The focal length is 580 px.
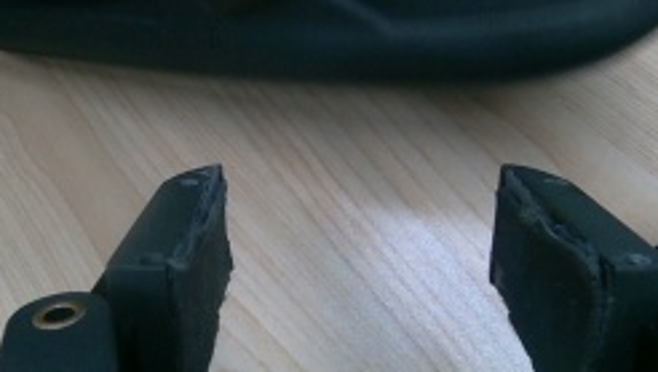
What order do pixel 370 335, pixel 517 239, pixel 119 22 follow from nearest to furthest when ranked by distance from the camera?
pixel 517 239
pixel 370 335
pixel 119 22

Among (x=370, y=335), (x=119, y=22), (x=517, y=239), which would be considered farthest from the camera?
(x=119, y=22)

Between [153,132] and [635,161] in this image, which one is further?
[153,132]

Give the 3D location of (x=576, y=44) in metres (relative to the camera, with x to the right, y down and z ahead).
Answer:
(0.065, -0.037, 0.154)

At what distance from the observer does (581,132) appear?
17.8cm

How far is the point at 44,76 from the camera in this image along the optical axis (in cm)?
21.1

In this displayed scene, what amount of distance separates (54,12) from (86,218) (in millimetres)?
70

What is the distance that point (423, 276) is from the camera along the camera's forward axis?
163 millimetres

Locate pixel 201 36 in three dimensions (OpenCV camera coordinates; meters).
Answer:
(-0.037, -0.043, 0.167)

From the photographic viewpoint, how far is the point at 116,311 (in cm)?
6.9

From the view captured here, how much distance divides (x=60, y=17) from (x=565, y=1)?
0.511 ft

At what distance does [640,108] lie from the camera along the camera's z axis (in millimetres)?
180

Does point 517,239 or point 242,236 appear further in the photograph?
point 242,236

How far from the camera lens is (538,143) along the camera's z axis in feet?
0.585

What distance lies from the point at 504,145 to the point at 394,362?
0.241 ft

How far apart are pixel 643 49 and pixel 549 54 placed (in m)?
0.057

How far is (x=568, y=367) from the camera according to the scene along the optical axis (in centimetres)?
7.8

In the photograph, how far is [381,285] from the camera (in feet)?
0.535

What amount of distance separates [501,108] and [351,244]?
2.58 inches

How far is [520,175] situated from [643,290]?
0.095 feet

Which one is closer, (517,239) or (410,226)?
(517,239)

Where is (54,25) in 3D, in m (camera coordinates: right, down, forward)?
(-0.091, -0.053, 0.190)

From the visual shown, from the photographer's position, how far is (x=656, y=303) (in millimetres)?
71
